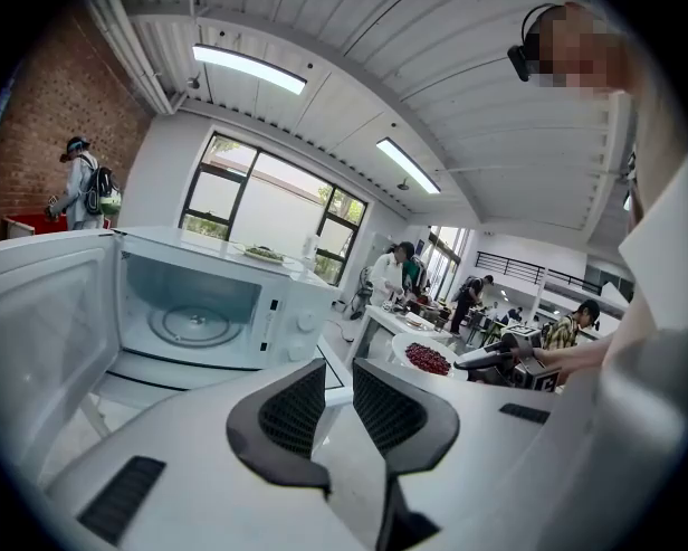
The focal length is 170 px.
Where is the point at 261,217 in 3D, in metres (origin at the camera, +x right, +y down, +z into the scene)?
(-1.559, -1.112, 2.940)

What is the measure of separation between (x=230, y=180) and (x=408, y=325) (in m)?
3.543

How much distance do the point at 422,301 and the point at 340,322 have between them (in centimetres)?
244.3

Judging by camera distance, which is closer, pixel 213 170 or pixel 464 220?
pixel 213 170

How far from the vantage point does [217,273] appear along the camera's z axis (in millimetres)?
257

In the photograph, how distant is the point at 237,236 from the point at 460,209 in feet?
14.639

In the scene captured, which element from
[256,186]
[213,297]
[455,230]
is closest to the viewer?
[213,297]

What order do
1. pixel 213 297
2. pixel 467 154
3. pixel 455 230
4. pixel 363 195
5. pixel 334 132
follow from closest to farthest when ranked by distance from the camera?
pixel 213 297, pixel 467 154, pixel 334 132, pixel 363 195, pixel 455 230

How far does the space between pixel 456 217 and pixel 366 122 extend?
2580 millimetres

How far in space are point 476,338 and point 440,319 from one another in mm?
3064

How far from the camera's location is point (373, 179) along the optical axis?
3.249 meters

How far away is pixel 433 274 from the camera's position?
17.366 feet

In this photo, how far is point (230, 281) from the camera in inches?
17.28

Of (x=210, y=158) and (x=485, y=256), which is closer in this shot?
(x=210, y=158)

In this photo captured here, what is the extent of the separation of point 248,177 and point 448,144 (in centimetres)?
320.5

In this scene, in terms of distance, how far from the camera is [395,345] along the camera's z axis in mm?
318

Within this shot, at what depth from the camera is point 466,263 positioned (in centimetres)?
545.0

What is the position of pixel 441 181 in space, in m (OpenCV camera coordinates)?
(1.650, -1.585, 2.425)

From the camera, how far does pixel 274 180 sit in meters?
2.863

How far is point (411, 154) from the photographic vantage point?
2.096 metres

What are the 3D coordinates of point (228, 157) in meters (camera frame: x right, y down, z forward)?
(-2.073, -2.150, 2.324)

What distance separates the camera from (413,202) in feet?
11.906

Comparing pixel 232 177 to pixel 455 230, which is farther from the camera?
pixel 455 230
